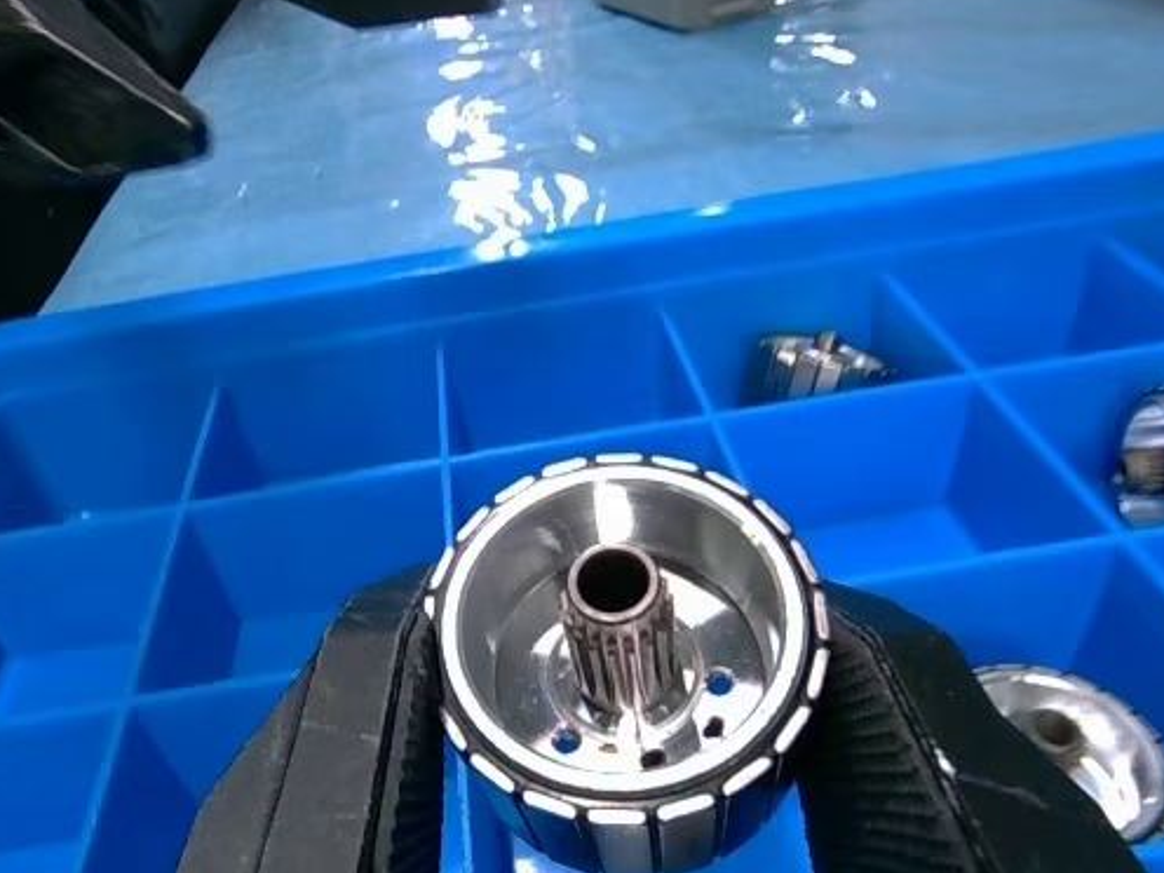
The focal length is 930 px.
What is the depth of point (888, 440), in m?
0.187
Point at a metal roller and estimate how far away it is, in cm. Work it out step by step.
Location: (625, 662)
Opposite edges: (446, 691), (825, 639)
Size in the image = sqrt((825 - 446)^2 + (691 - 639)^2) = 383 px
Physical size: about 3.4 cm
Distance from the camera = focal length * physical size / size in the image = 930 * 3.4 / 383 = 8.3 cm
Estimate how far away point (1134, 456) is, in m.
0.179
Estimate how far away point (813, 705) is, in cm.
7.9
